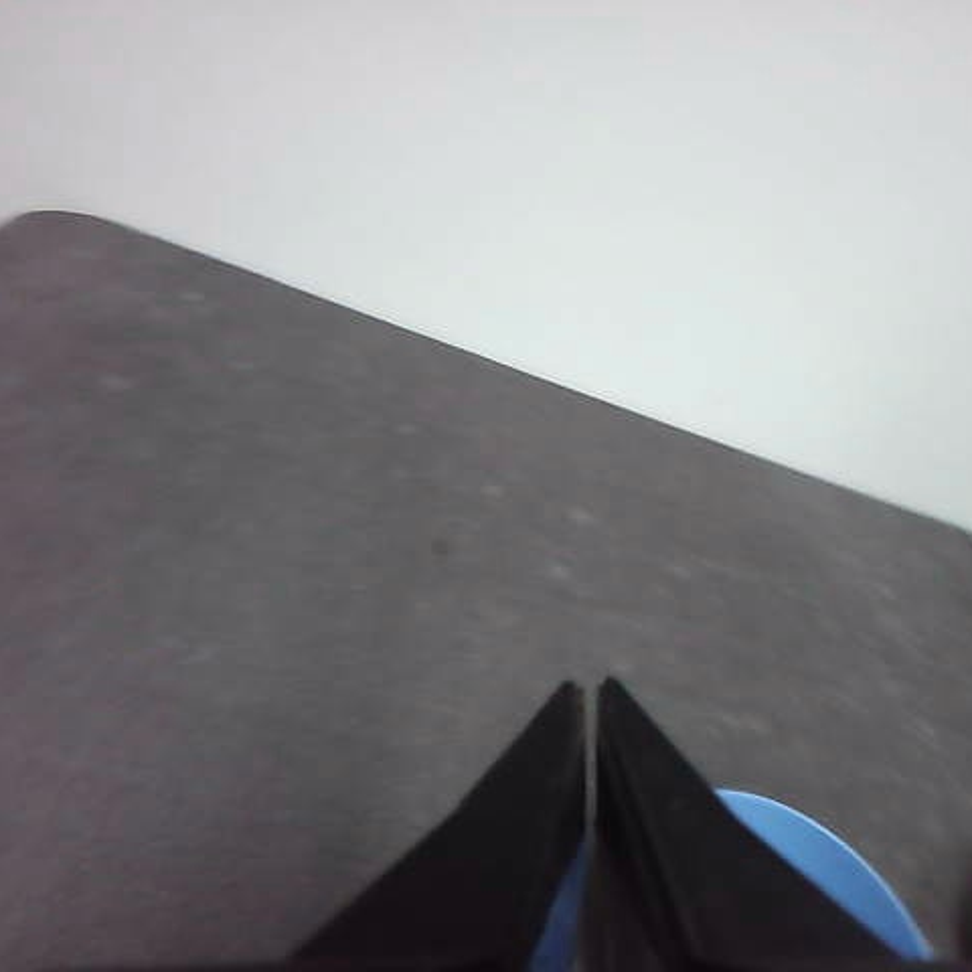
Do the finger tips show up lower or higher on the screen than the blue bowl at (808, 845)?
higher
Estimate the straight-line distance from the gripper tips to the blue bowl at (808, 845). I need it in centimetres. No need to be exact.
~32 centimetres
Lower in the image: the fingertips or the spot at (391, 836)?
the spot at (391, 836)
